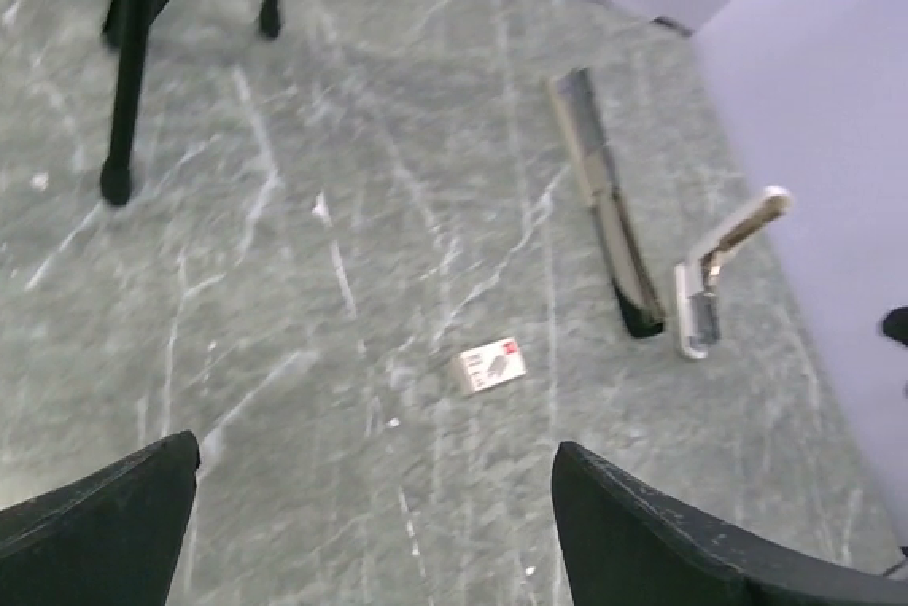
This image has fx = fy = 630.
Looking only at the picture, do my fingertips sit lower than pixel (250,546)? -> No.
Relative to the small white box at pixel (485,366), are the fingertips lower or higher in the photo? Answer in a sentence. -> In the photo, the fingertips appear lower than the small white box at pixel (485,366).
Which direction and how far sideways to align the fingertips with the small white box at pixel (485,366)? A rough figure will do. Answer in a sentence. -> That's 7cm to the right.
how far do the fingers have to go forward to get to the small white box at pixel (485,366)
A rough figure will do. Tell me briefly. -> 22cm.
